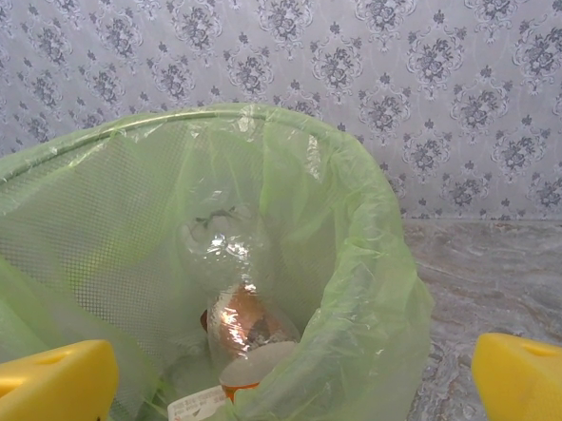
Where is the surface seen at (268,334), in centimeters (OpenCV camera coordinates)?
(-1.1, 11.4, 34.0)

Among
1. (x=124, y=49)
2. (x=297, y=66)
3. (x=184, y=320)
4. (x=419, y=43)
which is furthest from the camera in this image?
(x=124, y=49)

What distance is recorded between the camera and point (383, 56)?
1.462 feet

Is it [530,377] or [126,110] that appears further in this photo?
[126,110]

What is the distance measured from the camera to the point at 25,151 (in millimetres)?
268

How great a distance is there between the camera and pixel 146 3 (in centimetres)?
47.1

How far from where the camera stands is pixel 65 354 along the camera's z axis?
83 mm

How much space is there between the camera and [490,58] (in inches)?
16.55

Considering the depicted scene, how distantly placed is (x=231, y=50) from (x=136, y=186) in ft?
0.865

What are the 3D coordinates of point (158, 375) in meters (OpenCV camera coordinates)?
(-0.129, 0.175, 0.390)

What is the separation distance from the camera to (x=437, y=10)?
0.403 m

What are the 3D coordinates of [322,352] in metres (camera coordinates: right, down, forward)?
(0.013, 0.043, 0.113)

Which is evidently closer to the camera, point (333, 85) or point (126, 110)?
point (333, 85)

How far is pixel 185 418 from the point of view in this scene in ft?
1.052

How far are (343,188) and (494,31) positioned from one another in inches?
13.69

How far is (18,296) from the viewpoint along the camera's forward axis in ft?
0.796

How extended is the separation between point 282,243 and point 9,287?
18.6cm

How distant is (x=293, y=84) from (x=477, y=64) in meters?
0.224

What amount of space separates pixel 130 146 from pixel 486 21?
1.283 feet

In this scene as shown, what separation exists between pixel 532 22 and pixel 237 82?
13.82 inches

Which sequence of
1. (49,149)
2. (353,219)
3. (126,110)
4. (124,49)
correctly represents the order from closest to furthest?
(353,219)
(49,149)
(124,49)
(126,110)

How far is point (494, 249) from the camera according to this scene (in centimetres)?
48.6

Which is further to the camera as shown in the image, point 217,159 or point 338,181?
point 217,159
